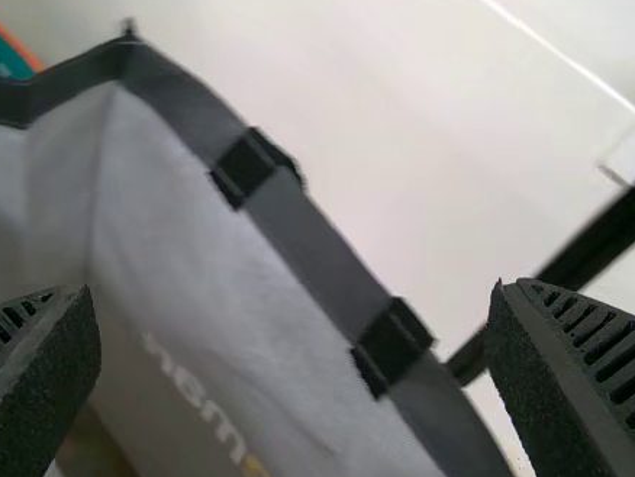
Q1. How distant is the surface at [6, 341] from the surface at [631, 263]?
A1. 536 millimeters

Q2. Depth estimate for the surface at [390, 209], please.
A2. 670 millimeters

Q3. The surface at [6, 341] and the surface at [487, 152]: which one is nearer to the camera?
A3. the surface at [6, 341]

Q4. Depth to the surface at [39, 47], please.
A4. 1001 millimeters

